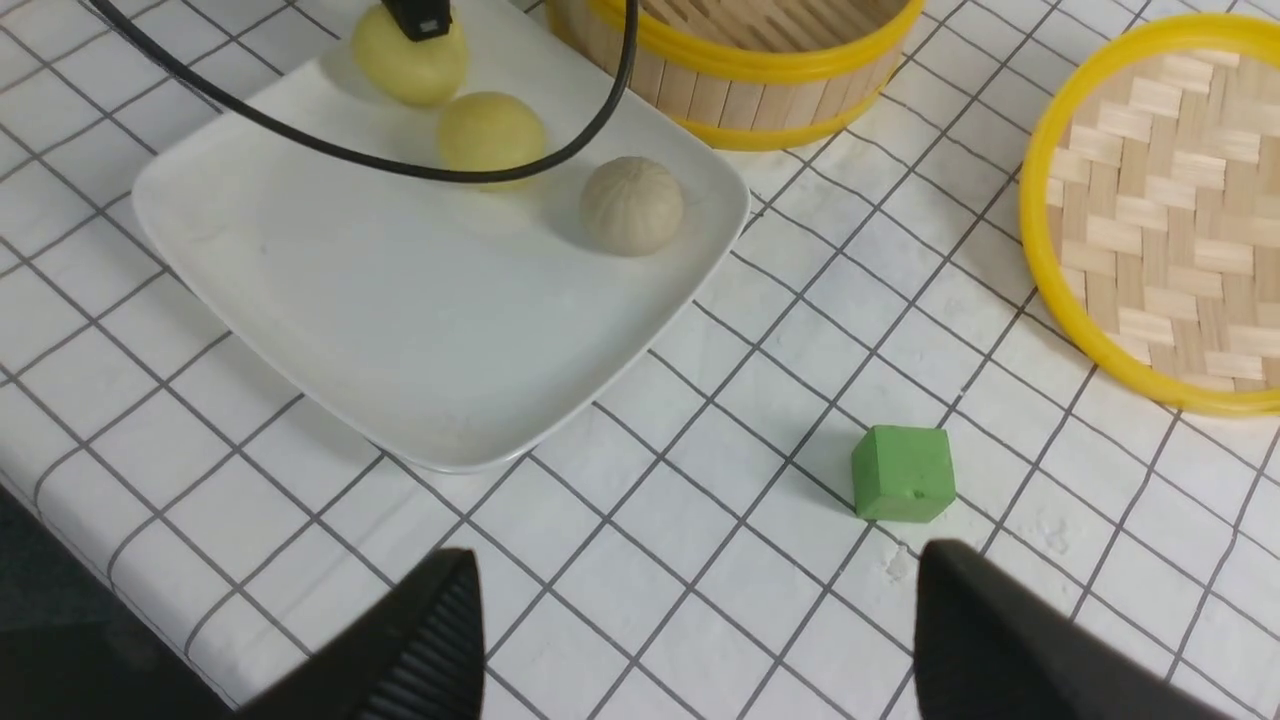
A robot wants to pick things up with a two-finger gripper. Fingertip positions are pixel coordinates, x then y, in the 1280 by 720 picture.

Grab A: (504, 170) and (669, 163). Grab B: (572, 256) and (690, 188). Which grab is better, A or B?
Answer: B

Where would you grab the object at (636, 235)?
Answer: [[560, 206], [700, 230]]

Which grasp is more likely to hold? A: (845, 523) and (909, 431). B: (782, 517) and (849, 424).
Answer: A

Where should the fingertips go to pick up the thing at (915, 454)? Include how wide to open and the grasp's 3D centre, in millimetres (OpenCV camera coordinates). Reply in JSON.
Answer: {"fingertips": [[817, 429], [968, 542]], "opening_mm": 83, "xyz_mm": [116, 53, 418]}

